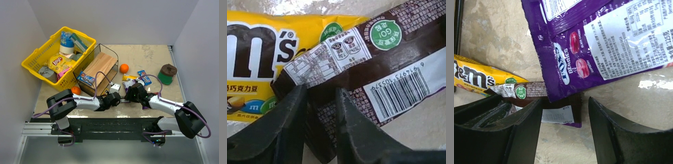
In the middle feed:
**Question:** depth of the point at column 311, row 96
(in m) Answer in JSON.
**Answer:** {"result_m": 0.139}

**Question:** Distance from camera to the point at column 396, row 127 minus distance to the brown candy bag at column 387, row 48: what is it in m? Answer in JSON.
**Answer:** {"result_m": 0.025}

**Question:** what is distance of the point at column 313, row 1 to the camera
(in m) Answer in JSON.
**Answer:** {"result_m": 0.150}

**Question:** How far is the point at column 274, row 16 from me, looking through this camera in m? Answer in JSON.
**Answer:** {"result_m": 0.137}

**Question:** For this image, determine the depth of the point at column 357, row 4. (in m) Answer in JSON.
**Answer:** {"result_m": 0.154}

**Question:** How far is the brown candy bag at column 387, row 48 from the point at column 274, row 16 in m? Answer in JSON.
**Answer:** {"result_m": 0.060}

